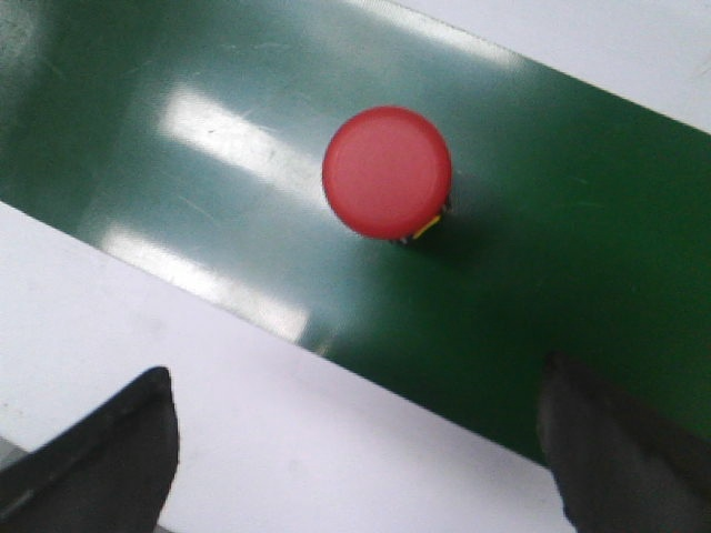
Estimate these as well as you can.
How far forward along the approach axis does the red button sit relative to the gripper's fingertips?
Approx. 24 mm.
Operator question: how far should I jog the arm left/right and up/down to center on the red button?
Jog 5 mm right and 44 mm up.
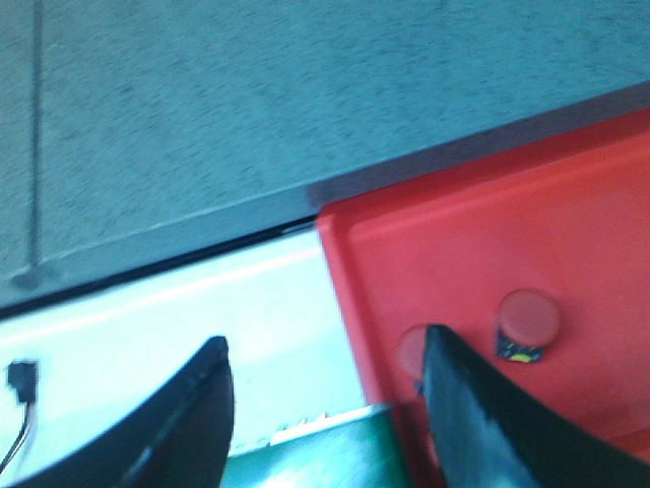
How far forward along the approach axis does the red tray at pixel (507, 254) sit relative to the gripper's fingertips?
Approx. 282 mm.
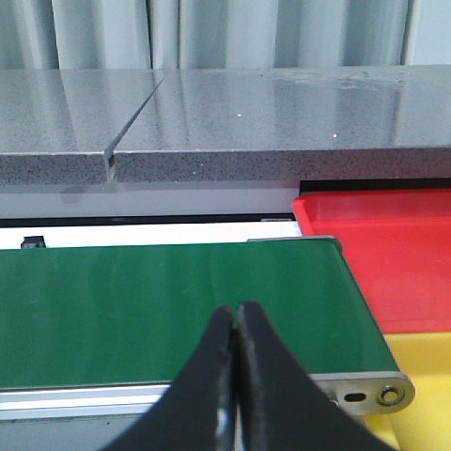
How far forward along the approach axis does the red tray at pixel (432, 254) sit relative to the gripper's fingertips?
Approx. 352 mm.
